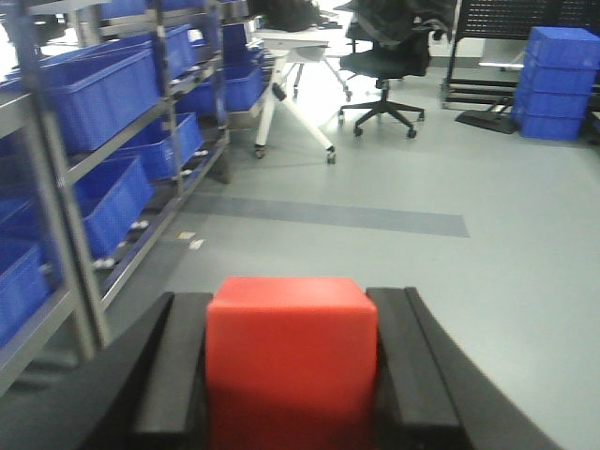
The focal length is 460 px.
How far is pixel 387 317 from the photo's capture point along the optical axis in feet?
0.303

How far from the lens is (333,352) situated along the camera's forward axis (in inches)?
3.38

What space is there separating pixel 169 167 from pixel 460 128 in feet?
7.168

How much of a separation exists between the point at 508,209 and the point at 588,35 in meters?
1.478

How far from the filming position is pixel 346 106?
3.366 m

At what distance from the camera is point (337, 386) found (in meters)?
0.087

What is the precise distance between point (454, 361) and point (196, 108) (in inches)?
98.97

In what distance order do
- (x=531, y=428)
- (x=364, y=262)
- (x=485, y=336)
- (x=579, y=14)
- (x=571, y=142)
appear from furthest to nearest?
(x=579, y=14) > (x=571, y=142) > (x=364, y=262) > (x=485, y=336) > (x=531, y=428)

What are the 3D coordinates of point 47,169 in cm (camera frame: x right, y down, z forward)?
(-53.1, -7.9, 102.3)

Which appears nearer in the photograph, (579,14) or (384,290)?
(384,290)

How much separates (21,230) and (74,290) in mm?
257

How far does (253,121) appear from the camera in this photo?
2515 mm

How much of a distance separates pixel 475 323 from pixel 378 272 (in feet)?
1.299

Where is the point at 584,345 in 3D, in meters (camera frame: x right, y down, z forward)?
(0.953, 0.454, 1.507)

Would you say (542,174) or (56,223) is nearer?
(56,223)

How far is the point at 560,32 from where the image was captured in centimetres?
297.8

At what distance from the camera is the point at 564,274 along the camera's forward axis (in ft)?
5.979

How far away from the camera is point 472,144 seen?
295.8 centimetres

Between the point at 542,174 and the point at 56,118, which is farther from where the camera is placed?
the point at 542,174

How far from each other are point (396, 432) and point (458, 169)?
275.3 cm

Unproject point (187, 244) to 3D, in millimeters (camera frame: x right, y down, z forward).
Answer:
(-442, 169, 1997)

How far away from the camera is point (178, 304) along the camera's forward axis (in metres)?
0.100

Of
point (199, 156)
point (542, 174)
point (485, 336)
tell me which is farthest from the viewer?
point (542, 174)
